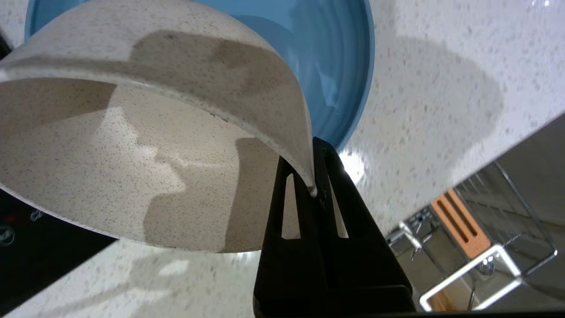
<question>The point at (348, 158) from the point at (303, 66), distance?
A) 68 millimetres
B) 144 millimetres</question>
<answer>A</answer>
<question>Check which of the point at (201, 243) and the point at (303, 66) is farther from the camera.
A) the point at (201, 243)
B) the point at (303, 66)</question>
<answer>B</answer>
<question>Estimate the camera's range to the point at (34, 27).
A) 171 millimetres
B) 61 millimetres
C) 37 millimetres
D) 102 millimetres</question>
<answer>A</answer>
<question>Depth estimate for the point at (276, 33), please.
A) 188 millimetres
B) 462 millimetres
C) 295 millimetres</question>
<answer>A</answer>
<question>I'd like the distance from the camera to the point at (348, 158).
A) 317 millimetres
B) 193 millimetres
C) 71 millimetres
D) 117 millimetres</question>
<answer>B</answer>
